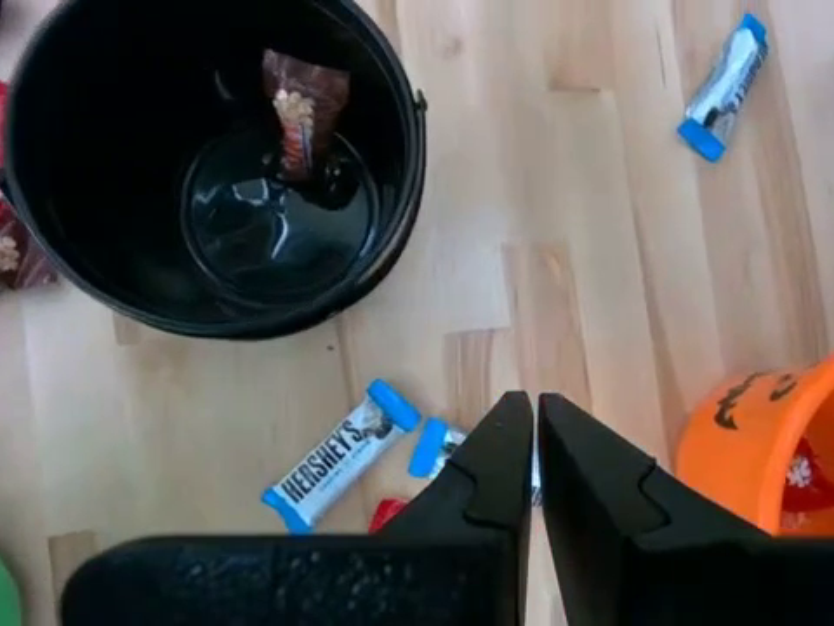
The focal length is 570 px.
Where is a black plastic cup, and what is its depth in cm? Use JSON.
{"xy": [141, 115], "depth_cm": 26.0}
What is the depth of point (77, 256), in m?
0.207
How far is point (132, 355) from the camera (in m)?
0.306
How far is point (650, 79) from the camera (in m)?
0.361
